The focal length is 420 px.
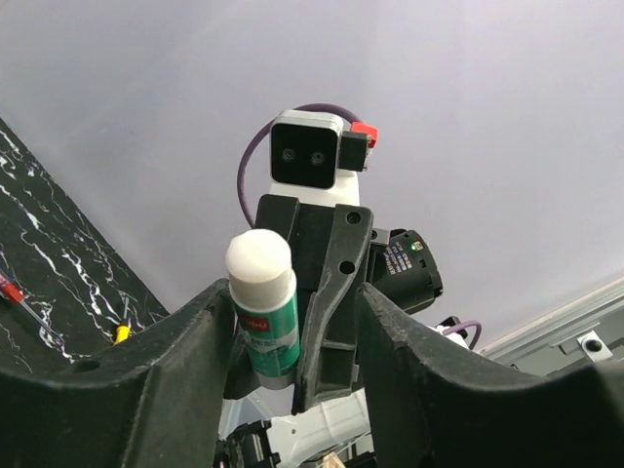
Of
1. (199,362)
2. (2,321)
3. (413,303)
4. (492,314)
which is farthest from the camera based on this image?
(492,314)

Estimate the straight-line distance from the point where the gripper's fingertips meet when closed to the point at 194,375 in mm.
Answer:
61

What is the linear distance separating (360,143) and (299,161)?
0.126 ft

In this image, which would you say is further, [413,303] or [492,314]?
[492,314]

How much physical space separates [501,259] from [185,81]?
0.645 m

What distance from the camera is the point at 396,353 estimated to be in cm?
8.7

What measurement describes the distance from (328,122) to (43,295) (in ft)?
1.669

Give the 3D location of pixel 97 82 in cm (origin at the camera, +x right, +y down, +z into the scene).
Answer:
(-36.3, -25.6, 69.8)

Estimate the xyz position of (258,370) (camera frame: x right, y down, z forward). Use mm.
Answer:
(-19, 49, 151)

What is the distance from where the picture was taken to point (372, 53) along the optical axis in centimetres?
66.7

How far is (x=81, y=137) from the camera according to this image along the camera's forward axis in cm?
72.5

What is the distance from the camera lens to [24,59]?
68.9 centimetres

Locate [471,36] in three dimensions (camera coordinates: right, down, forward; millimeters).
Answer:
(244, -303, 652)

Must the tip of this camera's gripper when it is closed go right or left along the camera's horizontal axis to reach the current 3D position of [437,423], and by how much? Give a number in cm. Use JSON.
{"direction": "right", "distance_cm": 2.5}

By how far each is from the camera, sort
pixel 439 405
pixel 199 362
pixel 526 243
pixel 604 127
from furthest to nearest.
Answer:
pixel 526 243 → pixel 604 127 → pixel 199 362 → pixel 439 405

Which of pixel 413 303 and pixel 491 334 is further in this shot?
pixel 491 334

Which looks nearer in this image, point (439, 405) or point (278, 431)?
point (439, 405)

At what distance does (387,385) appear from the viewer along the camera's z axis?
3.66 inches

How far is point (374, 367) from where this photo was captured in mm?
108

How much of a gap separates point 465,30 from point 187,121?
0.467 m

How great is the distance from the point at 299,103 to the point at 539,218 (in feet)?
1.545

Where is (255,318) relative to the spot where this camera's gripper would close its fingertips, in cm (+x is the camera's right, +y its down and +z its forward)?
(-0.9, 0.4, -3.3)

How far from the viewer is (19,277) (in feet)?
1.774

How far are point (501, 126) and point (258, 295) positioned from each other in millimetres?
705

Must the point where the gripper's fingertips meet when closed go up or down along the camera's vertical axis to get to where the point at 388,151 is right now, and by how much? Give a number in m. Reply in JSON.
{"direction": "up", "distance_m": 0.158}

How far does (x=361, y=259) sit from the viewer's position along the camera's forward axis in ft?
0.719

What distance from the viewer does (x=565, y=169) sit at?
72.8cm
